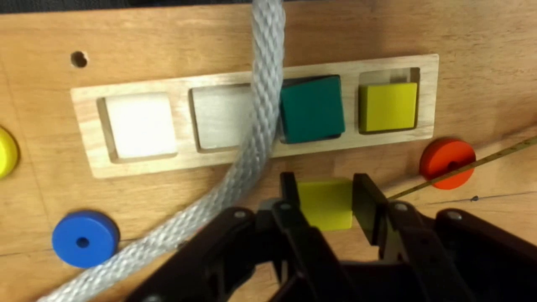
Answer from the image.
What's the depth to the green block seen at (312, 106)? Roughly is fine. 17 cm.
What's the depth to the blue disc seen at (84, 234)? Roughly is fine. 19 cm.
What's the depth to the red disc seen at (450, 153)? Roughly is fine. 21 cm.
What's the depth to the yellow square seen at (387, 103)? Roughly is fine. 19 cm.
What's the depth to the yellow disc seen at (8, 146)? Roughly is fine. 18 cm.
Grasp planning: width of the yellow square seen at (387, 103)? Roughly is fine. 3 cm.
